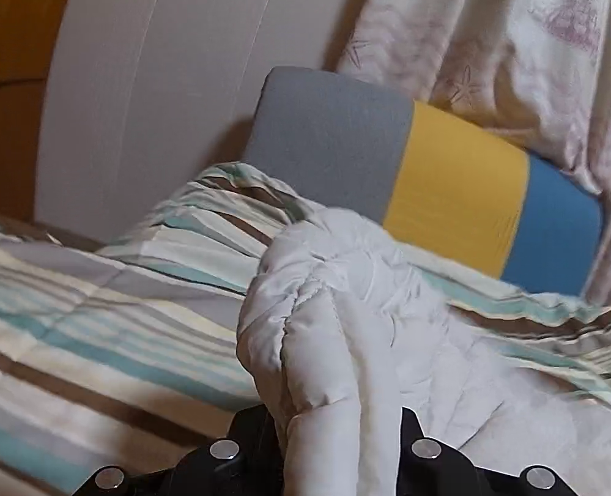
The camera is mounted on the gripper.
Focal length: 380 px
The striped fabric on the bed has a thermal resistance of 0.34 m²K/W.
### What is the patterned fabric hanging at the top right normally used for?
It looks like a curtain, which is normally used to cover a window and block light.

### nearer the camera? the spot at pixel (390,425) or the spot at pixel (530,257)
the spot at pixel (390,425)

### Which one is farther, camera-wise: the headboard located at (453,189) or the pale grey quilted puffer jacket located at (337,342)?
the headboard

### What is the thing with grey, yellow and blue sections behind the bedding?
A padded headboard or cushion

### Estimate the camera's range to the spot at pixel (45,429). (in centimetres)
19.8 cm

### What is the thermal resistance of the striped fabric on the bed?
The striped fabric has a thermal resistance of 0.34 m²K/W.

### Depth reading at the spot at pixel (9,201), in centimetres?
111.5 cm

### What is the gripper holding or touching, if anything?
The gripper is holding a puffy white quilted fabric item.

